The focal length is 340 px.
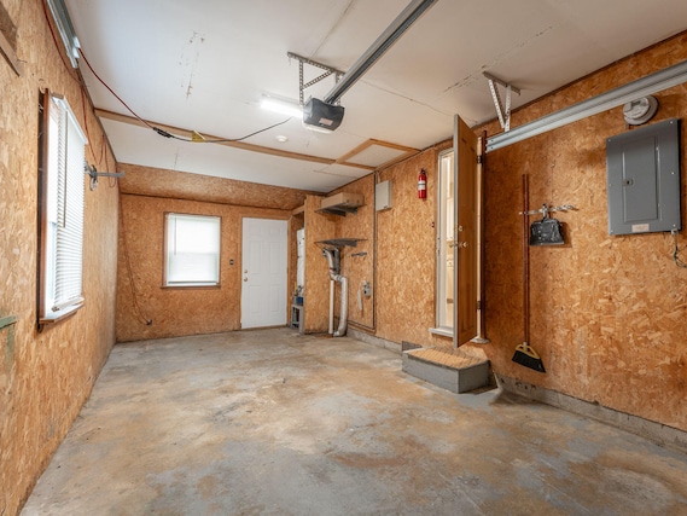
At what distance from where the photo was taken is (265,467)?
1.94 metres

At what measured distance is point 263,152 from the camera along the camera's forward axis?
425 centimetres

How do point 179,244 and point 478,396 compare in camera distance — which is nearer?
point 478,396

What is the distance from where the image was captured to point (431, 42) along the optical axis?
218 cm

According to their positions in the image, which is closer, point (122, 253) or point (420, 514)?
point (420, 514)

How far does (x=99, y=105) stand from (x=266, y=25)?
2.03m

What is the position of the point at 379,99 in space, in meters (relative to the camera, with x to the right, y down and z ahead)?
(0.32, -1.39, 2.93)

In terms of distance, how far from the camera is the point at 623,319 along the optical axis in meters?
2.27

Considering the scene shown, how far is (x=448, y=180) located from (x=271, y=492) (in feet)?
11.9

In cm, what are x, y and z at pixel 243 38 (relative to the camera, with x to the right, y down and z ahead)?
(-63, -140, 217)

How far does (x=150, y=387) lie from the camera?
3255mm

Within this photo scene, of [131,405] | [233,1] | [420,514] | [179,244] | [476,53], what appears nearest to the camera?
[420,514]

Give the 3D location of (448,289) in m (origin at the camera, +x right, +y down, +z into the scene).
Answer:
(1.42, 0.42, 4.44)

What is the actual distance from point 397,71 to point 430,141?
1.51 metres

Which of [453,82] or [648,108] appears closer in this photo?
[648,108]

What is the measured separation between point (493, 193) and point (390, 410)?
221cm

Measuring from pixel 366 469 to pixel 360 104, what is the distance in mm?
2809

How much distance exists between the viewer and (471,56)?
2.30 metres

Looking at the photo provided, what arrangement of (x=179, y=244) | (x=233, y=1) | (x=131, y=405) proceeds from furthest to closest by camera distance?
(x=179, y=244)
(x=131, y=405)
(x=233, y=1)

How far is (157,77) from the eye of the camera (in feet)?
8.67

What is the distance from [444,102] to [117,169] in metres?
4.51

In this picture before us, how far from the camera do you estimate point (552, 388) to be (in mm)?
2685

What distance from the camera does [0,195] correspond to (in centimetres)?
137
